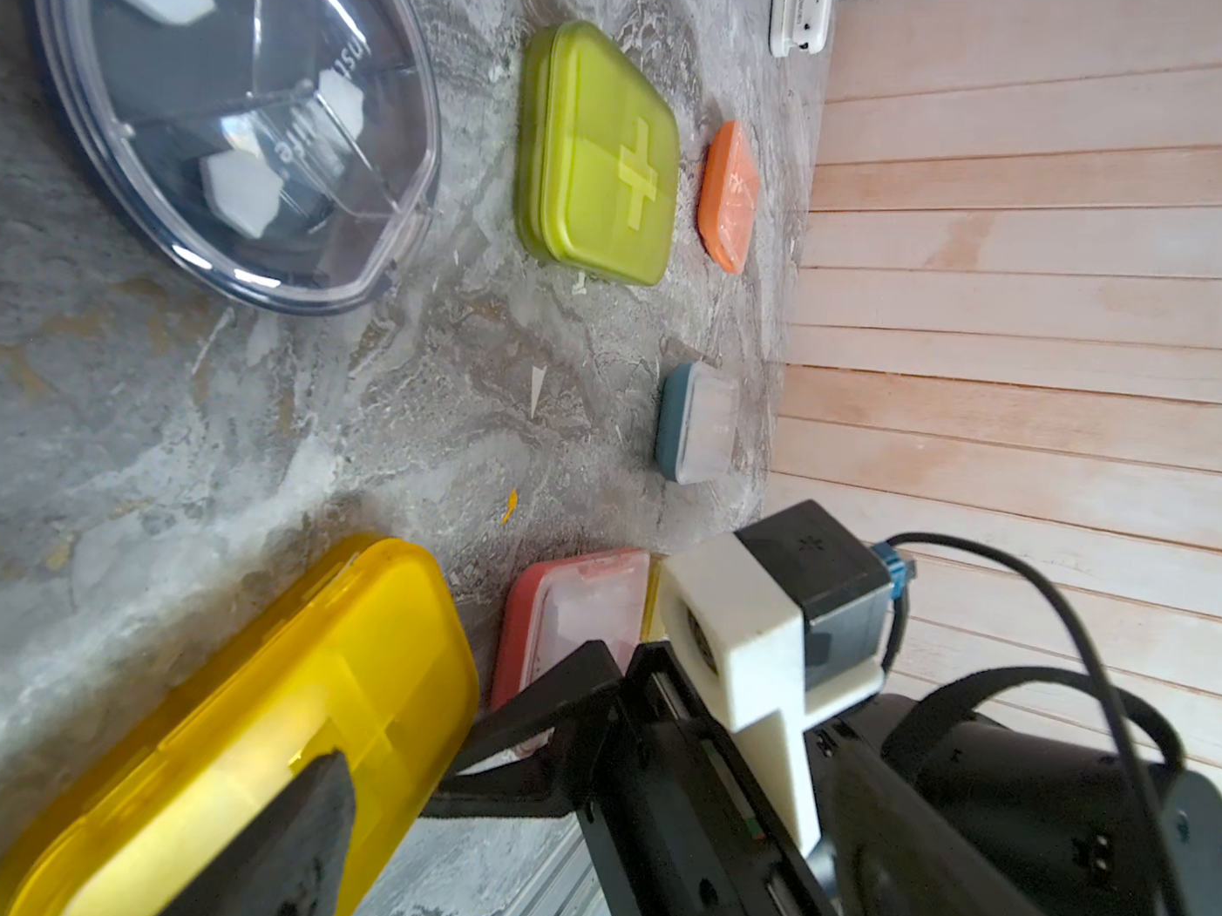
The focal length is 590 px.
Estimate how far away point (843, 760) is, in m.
0.089
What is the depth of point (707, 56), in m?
0.331
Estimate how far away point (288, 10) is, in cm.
11.0
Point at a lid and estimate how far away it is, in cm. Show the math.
Location: (234, 54)
Opposite edges: (62, 108), (437, 108)
Apparent size = 437 - 62 = 375 px
Actual size ~ 7.1 cm
Distance = focal length * actual size / apparent size = 590 * 7.1 / 375 = 11.2 cm
